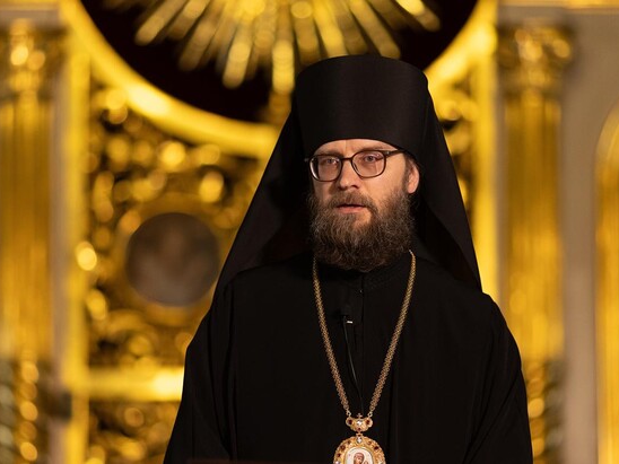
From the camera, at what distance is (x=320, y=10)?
14.2 meters

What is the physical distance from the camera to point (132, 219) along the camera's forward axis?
14202 mm

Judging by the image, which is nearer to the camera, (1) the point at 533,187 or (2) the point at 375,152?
(2) the point at 375,152

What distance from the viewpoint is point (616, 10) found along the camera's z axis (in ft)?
46.6

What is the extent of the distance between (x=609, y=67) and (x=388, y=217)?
6538 millimetres

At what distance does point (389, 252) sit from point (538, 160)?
6.06 m

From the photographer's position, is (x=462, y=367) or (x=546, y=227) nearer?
(x=462, y=367)

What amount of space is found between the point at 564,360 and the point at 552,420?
0.26 m

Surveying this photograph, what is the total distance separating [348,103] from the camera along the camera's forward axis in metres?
7.86

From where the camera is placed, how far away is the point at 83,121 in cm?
1419

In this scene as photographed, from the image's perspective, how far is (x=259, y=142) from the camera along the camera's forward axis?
1431 cm

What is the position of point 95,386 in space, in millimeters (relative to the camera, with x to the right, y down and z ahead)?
(-888, 642, 13963)

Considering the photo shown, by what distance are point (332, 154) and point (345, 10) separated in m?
6.51

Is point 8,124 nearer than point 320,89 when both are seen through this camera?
No

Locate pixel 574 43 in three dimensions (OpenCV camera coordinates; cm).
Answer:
(111, -79, 1409)

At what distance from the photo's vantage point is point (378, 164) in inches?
306

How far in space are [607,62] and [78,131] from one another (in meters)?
2.24

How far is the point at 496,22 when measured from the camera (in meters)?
14.1

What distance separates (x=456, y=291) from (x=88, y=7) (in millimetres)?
6377

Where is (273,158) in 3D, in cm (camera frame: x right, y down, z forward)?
(-9, -18, 816)

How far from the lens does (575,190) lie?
14.0m
